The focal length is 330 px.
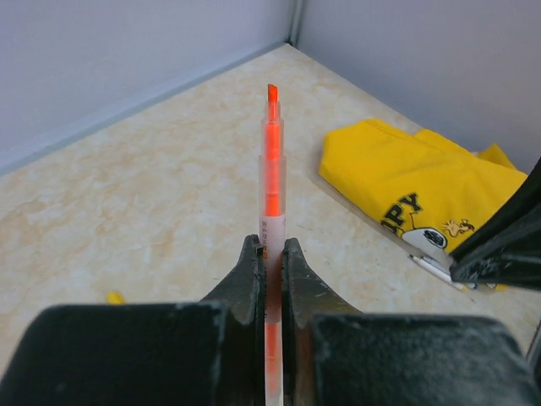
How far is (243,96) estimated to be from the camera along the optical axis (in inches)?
26.26

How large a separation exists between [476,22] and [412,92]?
6.62 inches

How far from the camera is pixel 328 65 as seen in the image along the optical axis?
2.660 feet

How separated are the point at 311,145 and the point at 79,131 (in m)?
0.405

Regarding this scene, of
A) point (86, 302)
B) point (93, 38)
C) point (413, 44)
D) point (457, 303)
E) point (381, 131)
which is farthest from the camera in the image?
point (413, 44)

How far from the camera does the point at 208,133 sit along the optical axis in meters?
0.593

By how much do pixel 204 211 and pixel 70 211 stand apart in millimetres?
190

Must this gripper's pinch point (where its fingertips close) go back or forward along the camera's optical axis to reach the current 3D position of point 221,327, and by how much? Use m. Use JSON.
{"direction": "back", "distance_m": 0.115}

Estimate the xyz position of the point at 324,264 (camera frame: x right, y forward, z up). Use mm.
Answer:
(70, 471, -86)

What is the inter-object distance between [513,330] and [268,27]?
0.757m

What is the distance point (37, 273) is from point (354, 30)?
731 millimetres

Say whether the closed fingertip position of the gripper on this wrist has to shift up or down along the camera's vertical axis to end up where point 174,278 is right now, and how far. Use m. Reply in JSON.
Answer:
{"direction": "down", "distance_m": 0.079}

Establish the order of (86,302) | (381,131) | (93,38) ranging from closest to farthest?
(86,302) → (93,38) → (381,131)

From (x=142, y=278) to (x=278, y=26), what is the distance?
67.1 cm

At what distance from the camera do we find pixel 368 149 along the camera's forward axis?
21.84 inches

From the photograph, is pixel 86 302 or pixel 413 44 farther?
pixel 413 44

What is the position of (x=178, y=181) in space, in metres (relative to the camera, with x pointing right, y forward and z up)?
(-0.152, 0.524, 0.035)

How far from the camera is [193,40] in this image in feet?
2.115

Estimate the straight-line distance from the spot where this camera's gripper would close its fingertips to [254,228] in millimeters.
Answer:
343

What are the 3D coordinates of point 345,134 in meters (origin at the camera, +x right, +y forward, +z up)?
(0.121, 0.569, 0.120)

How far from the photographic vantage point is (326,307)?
0.251 ft

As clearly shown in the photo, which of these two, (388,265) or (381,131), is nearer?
(388,265)

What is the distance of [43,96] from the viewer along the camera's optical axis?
1.654 ft

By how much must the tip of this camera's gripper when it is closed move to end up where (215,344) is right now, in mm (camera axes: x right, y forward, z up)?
(-7, -116, 5)

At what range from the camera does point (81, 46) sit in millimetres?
499

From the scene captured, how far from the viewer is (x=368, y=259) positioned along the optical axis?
484 mm

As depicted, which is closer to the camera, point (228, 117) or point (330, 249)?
point (330, 249)
